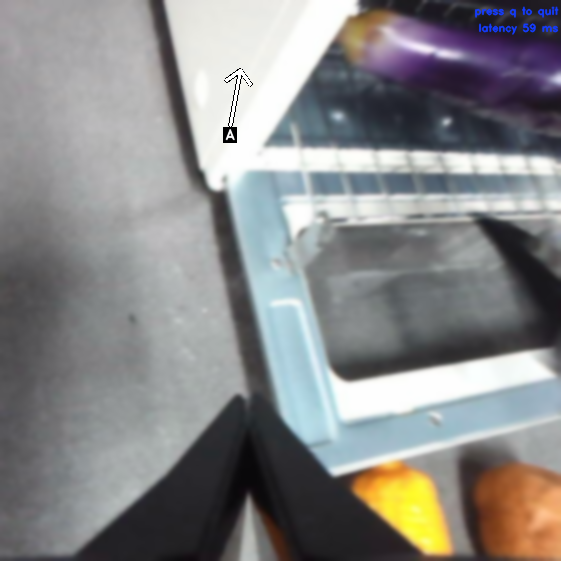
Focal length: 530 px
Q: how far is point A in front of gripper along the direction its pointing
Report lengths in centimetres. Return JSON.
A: {"estimate_cm": 15.7}
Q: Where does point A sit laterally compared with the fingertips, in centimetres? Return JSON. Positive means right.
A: {"right_cm": -0.5}
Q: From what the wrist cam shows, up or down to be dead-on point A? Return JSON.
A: {"estimate": "up"}
